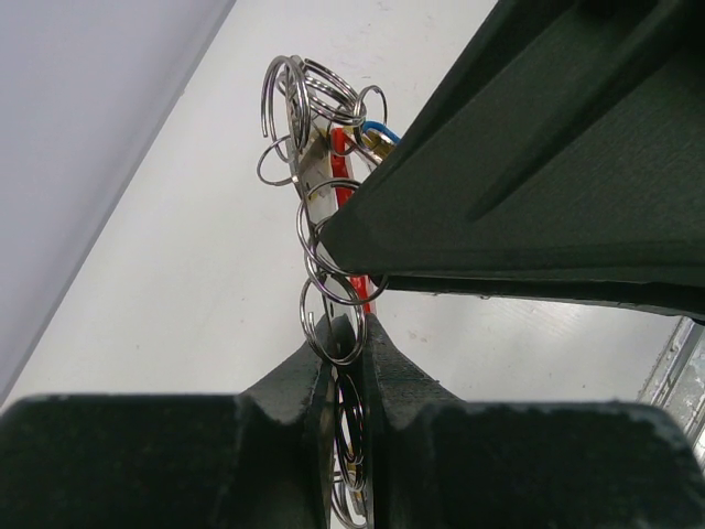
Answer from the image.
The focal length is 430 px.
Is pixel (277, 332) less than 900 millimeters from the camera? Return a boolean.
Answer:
true
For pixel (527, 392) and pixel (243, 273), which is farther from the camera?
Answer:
pixel (243, 273)
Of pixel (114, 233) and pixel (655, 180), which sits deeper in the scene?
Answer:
pixel (114, 233)
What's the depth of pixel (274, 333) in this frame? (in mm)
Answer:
511 millimeters
